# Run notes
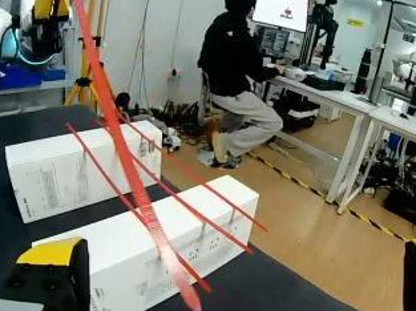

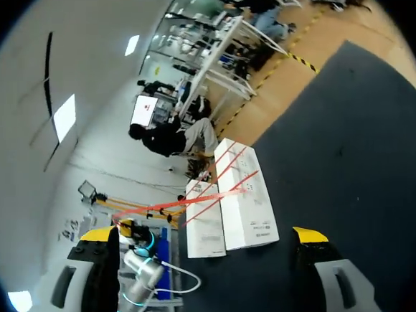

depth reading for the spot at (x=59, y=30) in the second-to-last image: 0.4m.
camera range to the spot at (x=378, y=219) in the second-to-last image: 1.7m.
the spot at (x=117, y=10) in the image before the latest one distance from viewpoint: 2.2m.
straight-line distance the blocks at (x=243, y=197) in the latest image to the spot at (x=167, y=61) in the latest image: 5.9m.
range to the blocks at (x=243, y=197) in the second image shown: 0.3m.
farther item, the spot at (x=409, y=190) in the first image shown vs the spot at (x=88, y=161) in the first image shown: The spot at (x=409, y=190) in the first image shown.
